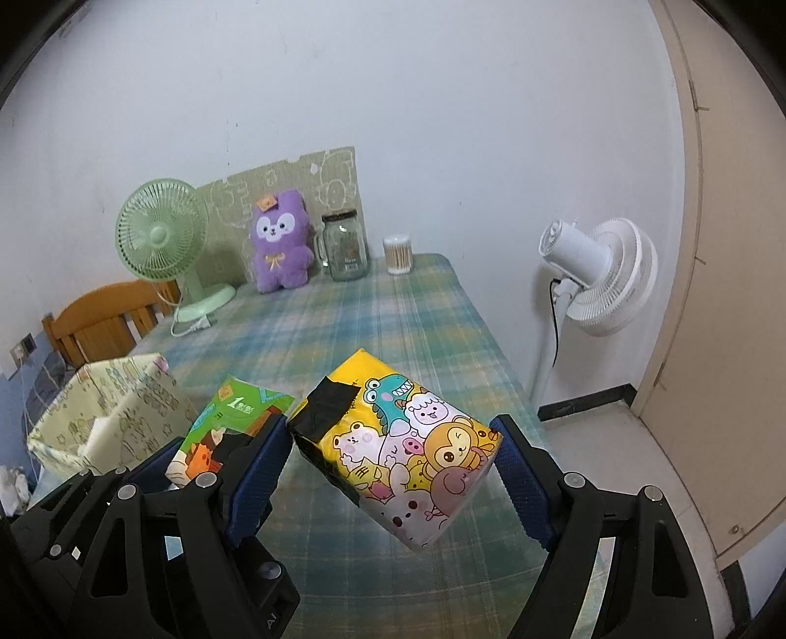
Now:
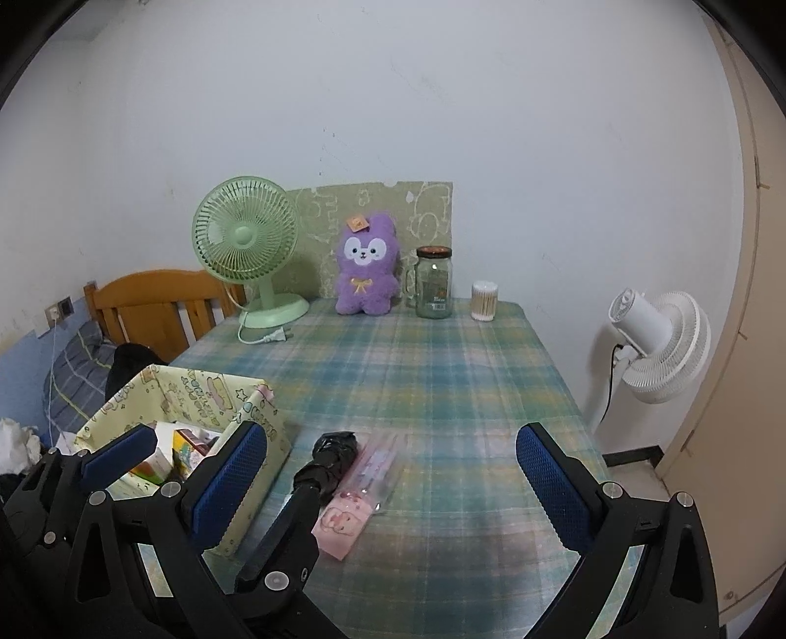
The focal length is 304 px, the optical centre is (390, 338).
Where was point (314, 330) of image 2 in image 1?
[236, 311]
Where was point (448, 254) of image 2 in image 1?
[352, 214]
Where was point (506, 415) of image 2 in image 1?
[408, 357]
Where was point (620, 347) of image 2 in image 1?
[558, 281]
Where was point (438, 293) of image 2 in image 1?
[350, 254]
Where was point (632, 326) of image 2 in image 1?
[564, 257]
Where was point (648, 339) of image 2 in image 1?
[585, 268]
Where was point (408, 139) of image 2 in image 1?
[306, 113]
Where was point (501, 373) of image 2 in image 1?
[409, 319]
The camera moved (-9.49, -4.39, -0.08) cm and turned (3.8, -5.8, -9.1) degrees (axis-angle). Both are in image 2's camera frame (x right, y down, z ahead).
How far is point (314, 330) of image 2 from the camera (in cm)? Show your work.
Same point in image 1: (236, 311)
Lens distortion: too large to triangulate
Estimated depth ≈ 59.2 cm
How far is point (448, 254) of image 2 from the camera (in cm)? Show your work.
Same point in image 1: (352, 214)
Lens distortion: too large to triangulate
Estimated depth ≈ 56.5 cm
